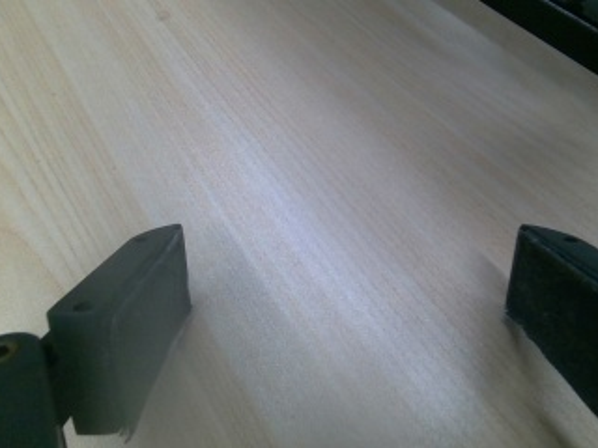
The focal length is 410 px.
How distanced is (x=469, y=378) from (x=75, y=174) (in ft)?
0.404

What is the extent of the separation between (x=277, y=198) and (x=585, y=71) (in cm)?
11.7

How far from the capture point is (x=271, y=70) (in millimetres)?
144

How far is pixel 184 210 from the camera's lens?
0.386ft

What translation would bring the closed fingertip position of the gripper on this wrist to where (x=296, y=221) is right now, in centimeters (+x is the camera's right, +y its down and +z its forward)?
(-1.3, -0.7, 0.2)

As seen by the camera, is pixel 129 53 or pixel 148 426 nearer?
pixel 148 426

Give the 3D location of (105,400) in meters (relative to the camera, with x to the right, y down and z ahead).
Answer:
(-0.029, 0.027, 0.062)

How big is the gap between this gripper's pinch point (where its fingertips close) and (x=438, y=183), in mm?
34

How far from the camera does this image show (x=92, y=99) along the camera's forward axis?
0.140 metres

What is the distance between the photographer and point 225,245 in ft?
0.366

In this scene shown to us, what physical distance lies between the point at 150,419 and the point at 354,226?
0.223 ft

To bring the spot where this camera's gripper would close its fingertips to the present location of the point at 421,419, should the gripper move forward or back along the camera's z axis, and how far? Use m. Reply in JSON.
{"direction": "back", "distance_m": 0.024}

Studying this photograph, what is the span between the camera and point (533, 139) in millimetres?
124

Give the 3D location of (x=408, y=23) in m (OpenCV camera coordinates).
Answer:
(0.042, -0.077, 0.153)

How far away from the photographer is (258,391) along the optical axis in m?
0.093

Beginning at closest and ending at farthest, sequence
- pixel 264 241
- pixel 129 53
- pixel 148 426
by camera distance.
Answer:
pixel 148 426, pixel 264 241, pixel 129 53

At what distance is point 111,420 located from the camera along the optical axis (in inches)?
2.51

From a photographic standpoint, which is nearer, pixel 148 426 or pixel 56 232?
pixel 148 426

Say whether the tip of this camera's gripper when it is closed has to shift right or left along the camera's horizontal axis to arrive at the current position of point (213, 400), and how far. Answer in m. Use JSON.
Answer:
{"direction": "left", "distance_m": 0.032}

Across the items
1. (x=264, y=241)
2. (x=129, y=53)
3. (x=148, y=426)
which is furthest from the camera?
(x=129, y=53)

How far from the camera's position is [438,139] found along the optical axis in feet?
0.413

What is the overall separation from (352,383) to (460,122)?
0.088 m

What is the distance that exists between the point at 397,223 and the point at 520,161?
0.146ft

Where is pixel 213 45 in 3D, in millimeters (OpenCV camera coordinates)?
(-31, -66, 151)

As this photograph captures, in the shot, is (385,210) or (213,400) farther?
(385,210)

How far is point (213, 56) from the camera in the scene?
14.8 centimetres

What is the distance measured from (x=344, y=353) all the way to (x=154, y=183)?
74 mm
